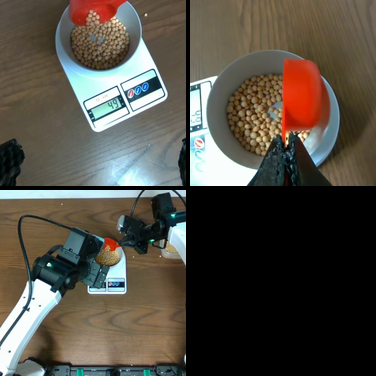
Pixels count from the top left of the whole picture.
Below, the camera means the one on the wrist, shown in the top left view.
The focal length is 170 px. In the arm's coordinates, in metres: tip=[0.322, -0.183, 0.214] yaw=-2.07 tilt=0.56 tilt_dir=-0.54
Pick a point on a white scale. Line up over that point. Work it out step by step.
White scale: pixel (126, 101)
Going straight down, the gripper lands at: (98, 124)
Error right in the picture ≈ 0.048 m
Error up in the picture ≈ 0.041 m
Picture right, in the arm's axes = (cos(yaw), sin(yaw)) = (cos(-2.07), sin(-2.07)) = (-0.479, -0.878)
Picture up, in the arm's axes = (-sin(yaw), cos(yaw)) = (0.878, -0.479)
Move = error right × picture right + error up × picture up = 0.048 × (-0.479, -0.878) + 0.041 × (0.878, -0.479) = (0.013, -0.062) m
Goal = tip + move = (0.322, -0.183) + (0.013, -0.062) = (0.335, -0.245) m
Distance to move = √(0.013² + (-0.062)²) = 0.063 m
Already lined up (within 0.02 m)? 0.063 ≥ 0.02, so no
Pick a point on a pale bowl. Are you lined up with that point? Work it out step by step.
Pale bowl: pixel (135, 31)
Going straight down, the gripper lands at: (98, 124)
Error right in the picture ≈ 0.053 m
Error up in the picture ≈ 0.144 m
Picture right, in the arm's axes = (cos(yaw), sin(yaw)) = (cos(-2.07), sin(-2.07)) = (-0.479, -0.878)
Picture up, in the arm's axes = (-sin(yaw), cos(yaw)) = (0.878, -0.479)
Move = error right × picture right + error up × picture up = 0.053 × (-0.479, -0.878) + 0.144 × (0.878, -0.479) = (0.101, -0.116) m
Goal = tip + move = (0.322, -0.183) + (0.101, -0.116) = (0.423, -0.299) m
Distance to move = √(0.101² + (-0.116)²) = 0.154 m
Lined up (within 0.02 m)? 0.154 ≥ 0.02, so no
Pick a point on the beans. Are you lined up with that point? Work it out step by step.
Beans: pixel (100, 44)
Going straight down, the gripper lands at: (98, 124)
Error right in the picture ≈ 0.002 m
Error up in the picture ≈ 0.132 m
Picture right, in the arm's axes = (cos(yaw), sin(yaw)) = (cos(-2.07), sin(-2.07)) = (-0.479, -0.878)
Picture up, in the arm's axes = (-sin(yaw), cos(yaw)) = (0.878, -0.479)
Move = error right × picture right + error up × picture up = 0.002 × (-0.479, -0.878) + 0.132 × (0.878, -0.479) = (0.115, -0.065) m
Goal = tip + move = (0.322, -0.183) + (0.115, -0.065) = (0.437, -0.248) m
Distance to move = √(0.115² + (-0.065)²) = 0.132 m
Lined up (within 0.02 m)? 0.132 ≥ 0.02, so no
